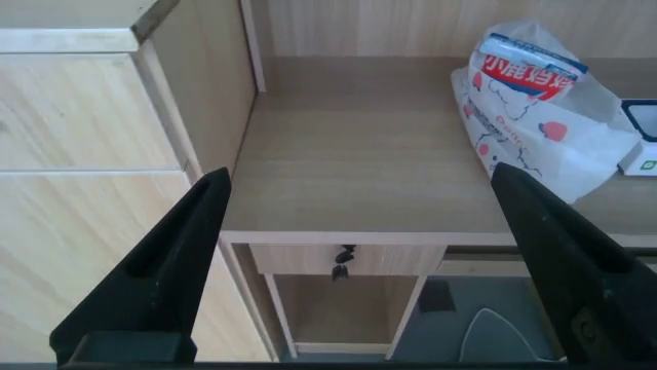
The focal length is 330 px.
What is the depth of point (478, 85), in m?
0.450
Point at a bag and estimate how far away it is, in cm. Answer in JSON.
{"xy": [565, 138], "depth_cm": 36.3}
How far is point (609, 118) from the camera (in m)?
0.441
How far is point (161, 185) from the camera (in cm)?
35.2
